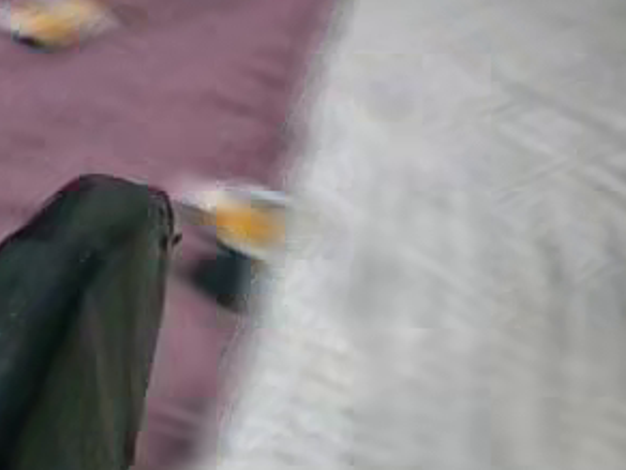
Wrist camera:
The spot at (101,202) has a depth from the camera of nine centimetres.
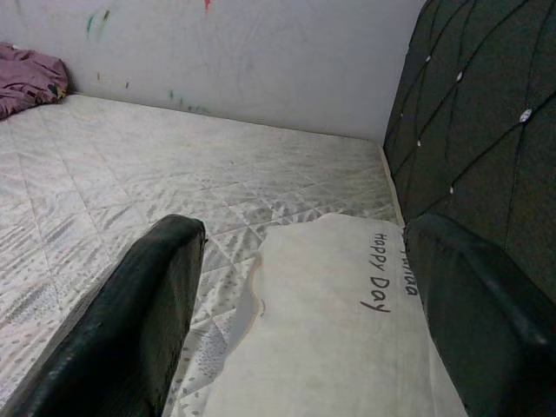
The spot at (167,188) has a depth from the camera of eighty-six centimetres.
